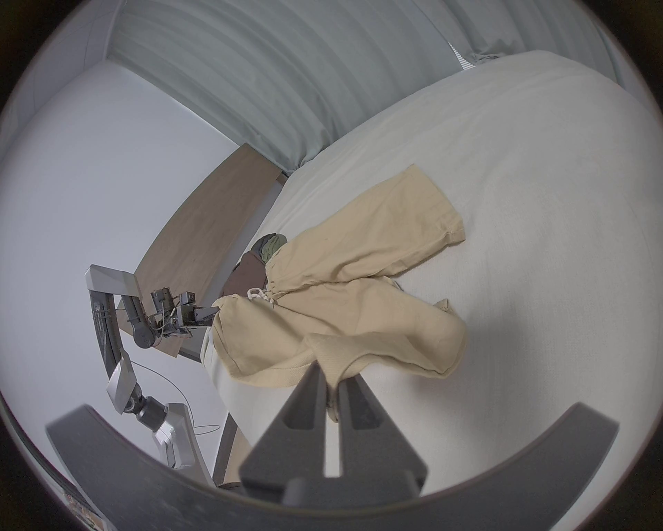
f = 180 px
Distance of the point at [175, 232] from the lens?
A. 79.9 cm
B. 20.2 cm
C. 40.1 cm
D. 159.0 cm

A

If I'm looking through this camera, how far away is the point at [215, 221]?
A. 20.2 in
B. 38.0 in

B

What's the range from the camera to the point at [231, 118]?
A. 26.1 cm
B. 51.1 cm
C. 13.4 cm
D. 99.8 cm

D

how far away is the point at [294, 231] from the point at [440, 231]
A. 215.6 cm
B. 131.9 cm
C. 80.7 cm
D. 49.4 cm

D

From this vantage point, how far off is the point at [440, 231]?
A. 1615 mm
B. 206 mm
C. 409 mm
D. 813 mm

B

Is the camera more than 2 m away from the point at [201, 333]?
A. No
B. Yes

A

